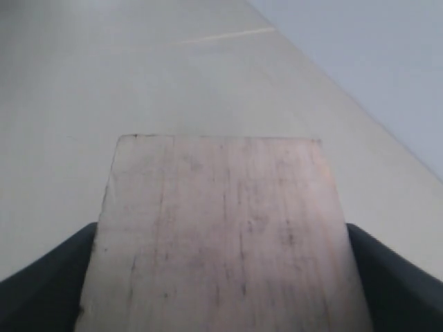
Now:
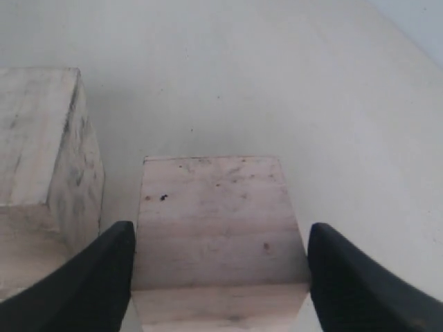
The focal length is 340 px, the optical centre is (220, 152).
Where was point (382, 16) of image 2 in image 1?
[349, 98]
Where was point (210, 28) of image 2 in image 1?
[223, 135]
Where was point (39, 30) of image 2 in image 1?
[99, 161]
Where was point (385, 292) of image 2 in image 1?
on the gripper
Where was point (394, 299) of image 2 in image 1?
on the gripper
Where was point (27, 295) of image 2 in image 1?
on the gripper
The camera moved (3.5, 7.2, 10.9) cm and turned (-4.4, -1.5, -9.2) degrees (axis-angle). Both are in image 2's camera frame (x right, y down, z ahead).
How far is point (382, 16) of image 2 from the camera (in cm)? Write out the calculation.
Match in image 1: (349, 98)
Lens distortion: small
Corrected for the turn = (349, 98) rotated by (4.4, 1.5, 9.2) degrees = (370, 93)
Shift in y = 93 − 16 = 77 px
Pixels from centre = 93 − 152 = -59 px
Depth = (focal length × move down − pixels from centre × move ahead) / shift = (340 × 7.2 − (-59) × 10.9) / 77 = (2448 − (-643.1)) / 77 = 3091.1 / 77 = 40.1 cm
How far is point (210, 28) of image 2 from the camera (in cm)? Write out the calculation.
Match in image 1: (223, 135)
Lens distortion: small
Corrected for the turn = (223, 135) rotated by (4.4, 1.5, 9.2) degrees = (237, 110)
Shift in y = 110 − 28 = 82 px
Pixels from centre = 110 − 152 = -42 px
Depth = (focal length × move down − pixels from centre × move ahead) / shift = (340 × 7.2 − (-42) × 10.9) / 82 = (2448 − (-457.8)) / 82 = 2905.8 / 82 = 35.4 cm
